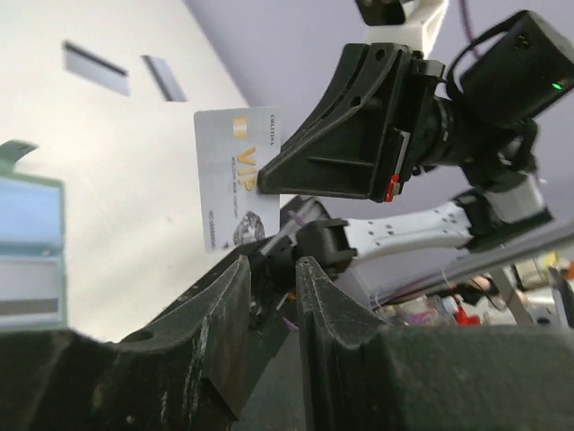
Find the distance between pixel <413, 18> and the camera. Tell me briefly. 0.226 m, roughly.
Find the distance between pixel <490, 275> and the camera. Tell me briefly. 0.763 m, roughly.
Find the distance between pixel <192, 250> and the camera. Tell me briefly. 0.472 m, roughly.
Find the distance between pixel <263, 137> and the camera. Tell me briefly. 0.202 m, roughly.
